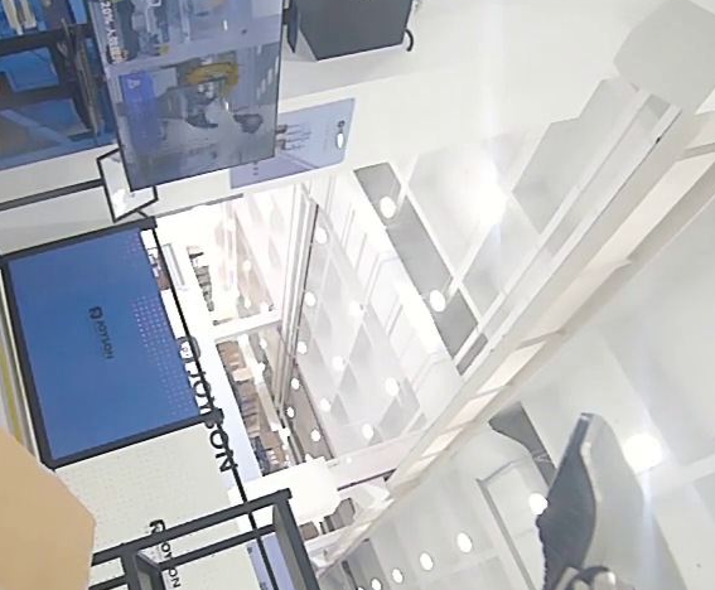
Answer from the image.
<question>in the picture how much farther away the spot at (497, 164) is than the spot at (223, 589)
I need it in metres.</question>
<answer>2.00</answer>
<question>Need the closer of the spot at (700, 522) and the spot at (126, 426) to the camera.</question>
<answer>spot at (126, 426)</answer>
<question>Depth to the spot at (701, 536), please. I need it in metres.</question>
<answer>4.60</answer>
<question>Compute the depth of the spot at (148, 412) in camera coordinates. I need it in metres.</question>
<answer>3.34</answer>
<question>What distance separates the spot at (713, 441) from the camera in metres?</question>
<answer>4.51</answer>
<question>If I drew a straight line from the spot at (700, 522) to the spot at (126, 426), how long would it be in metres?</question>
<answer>4.26</answer>
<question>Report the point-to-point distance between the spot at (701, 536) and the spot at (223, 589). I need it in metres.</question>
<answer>3.72</answer>
